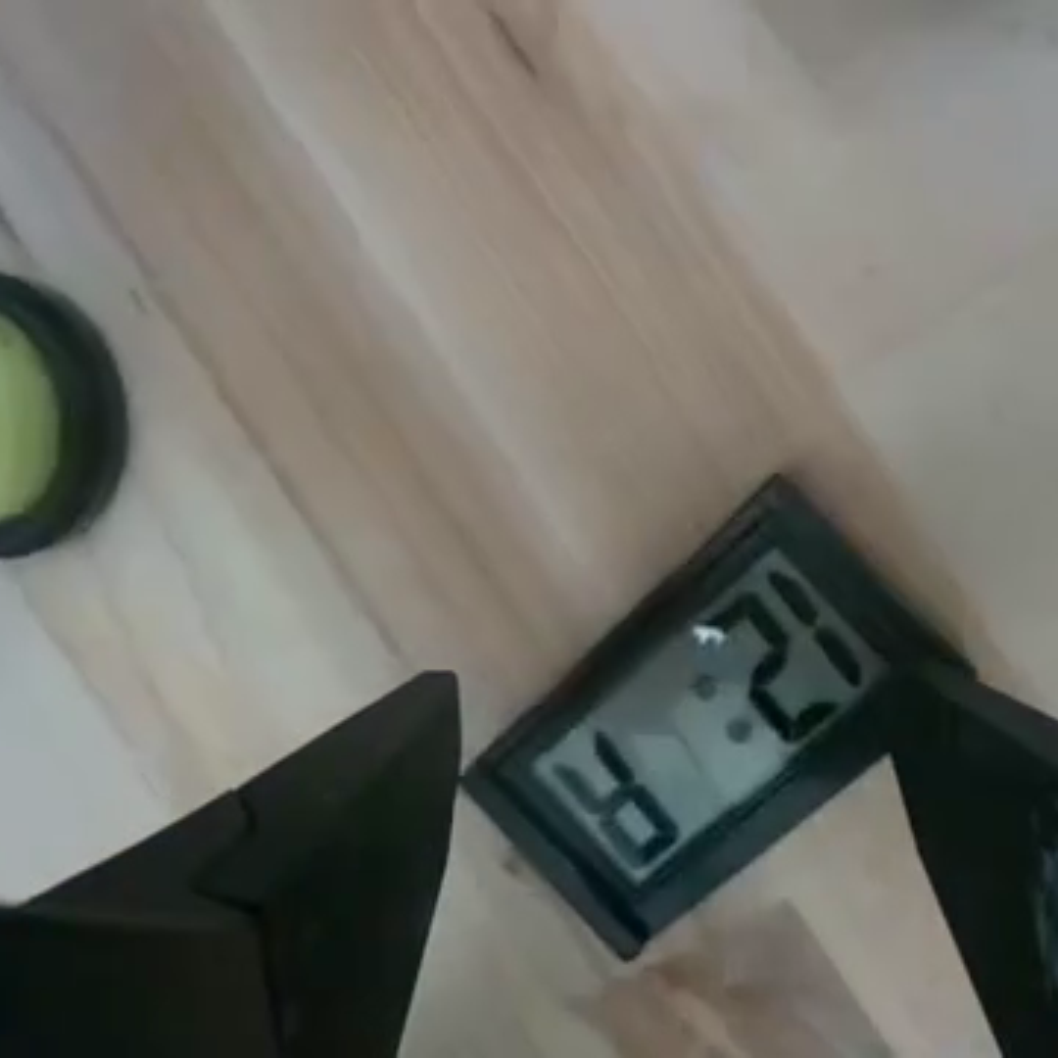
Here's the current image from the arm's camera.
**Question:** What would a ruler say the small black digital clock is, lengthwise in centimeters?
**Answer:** 6.4

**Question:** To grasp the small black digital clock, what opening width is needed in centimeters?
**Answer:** 3.6

